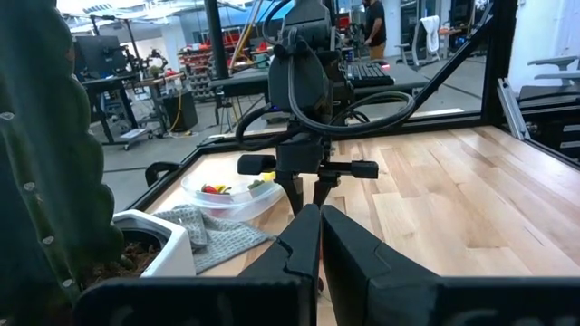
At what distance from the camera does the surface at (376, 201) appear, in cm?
46.5

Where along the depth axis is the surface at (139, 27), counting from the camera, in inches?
152.8

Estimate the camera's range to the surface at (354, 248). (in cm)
7.1

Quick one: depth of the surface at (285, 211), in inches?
18.9

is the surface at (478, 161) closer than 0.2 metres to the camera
no

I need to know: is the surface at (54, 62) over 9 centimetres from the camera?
yes

